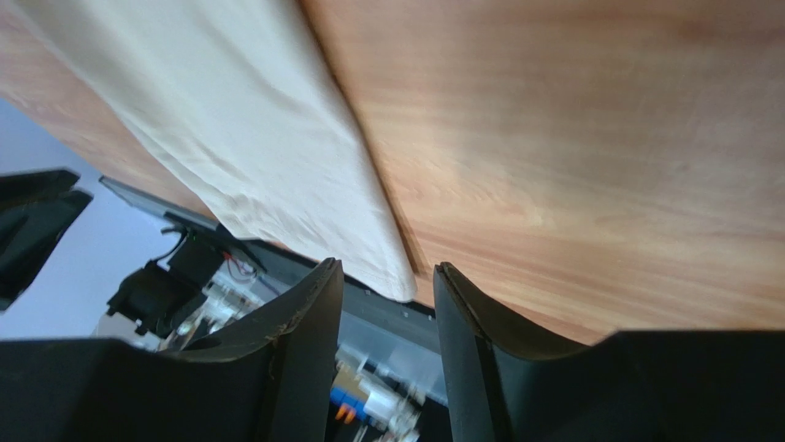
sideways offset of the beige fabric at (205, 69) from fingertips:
Left 8.9 centimetres.
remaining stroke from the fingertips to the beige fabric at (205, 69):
9.9 centimetres.
